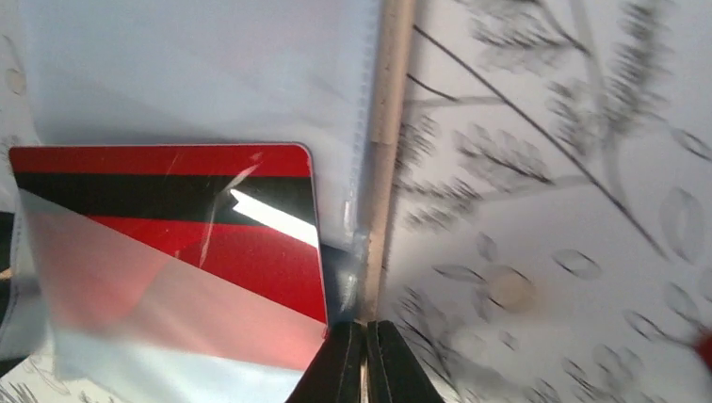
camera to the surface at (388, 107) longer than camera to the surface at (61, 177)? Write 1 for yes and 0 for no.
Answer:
0
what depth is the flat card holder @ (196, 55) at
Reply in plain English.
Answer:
The camera is separated from the flat card holder @ (196, 55) by 96 millimeters.
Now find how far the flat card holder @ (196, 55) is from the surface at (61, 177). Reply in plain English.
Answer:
The 3D distance between the surface at (61, 177) and the flat card holder @ (196, 55) comes to 50 millimeters.
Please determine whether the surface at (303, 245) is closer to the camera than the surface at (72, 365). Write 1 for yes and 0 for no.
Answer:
1
